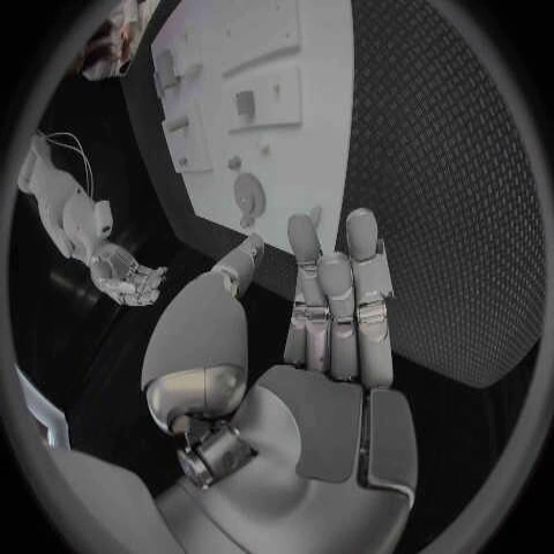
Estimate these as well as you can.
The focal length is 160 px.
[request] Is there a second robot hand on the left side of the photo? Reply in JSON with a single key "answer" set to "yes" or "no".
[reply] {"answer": "yes"}
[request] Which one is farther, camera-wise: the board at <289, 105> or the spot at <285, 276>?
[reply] the spot at <285, 276>
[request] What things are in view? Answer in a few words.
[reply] Two robot hands, a pale board with raised parts, a dark textured surface
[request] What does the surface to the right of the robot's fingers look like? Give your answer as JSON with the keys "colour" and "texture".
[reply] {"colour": "dark grey", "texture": "woven or dimpled pattern"}
